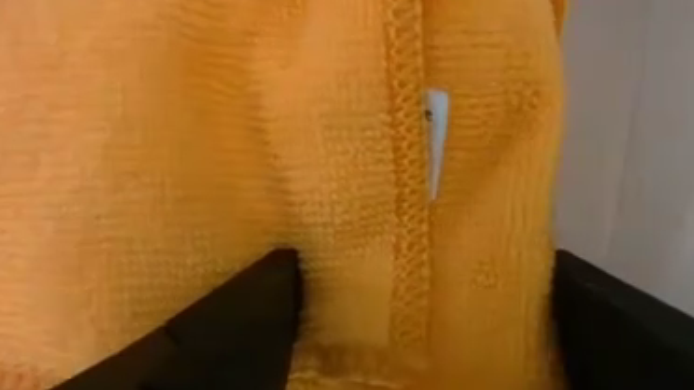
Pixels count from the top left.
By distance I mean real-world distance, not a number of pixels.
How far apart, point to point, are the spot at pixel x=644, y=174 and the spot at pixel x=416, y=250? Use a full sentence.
The real-world distance between the spot at pixel x=644, y=174 and the spot at pixel x=416, y=250 is approximately 4.6 centimeters.
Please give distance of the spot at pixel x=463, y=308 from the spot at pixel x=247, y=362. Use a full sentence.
The 3D distance between the spot at pixel x=463, y=308 and the spot at pixel x=247, y=362 comes to 3.6 centimeters.
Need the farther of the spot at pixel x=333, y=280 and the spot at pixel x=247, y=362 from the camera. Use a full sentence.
Between the spot at pixel x=333, y=280 and the spot at pixel x=247, y=362, the greater distance from the camera belongs to the spot at pixel x=333, y=280.
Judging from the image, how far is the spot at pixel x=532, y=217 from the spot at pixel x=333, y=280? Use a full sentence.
Measured point to point, the spot at pixel x=532, y=217 and the spot at pixel x=333, y=280 are 3.3 centimeters apart.
